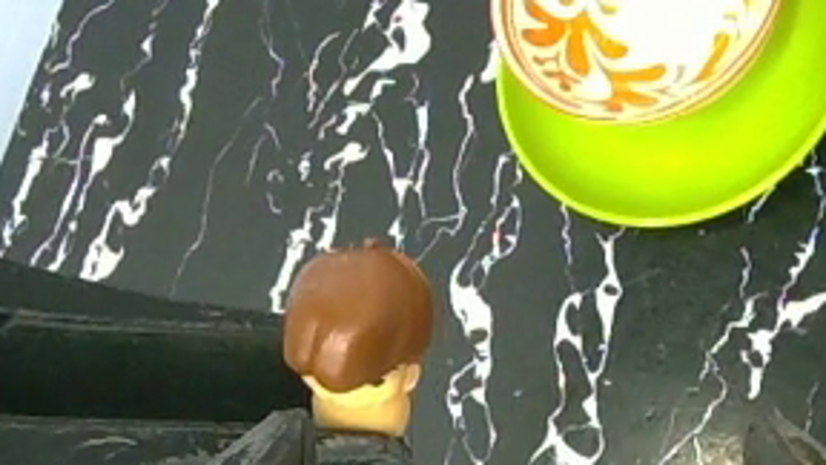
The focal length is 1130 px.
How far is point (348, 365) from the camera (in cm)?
16.7
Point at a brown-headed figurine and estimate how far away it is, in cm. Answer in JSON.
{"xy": [362, 302], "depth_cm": 16.6}
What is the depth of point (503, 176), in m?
0.49
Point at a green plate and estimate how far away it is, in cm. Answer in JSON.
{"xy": [698, 165], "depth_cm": 44.7}
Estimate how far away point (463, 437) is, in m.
0.47
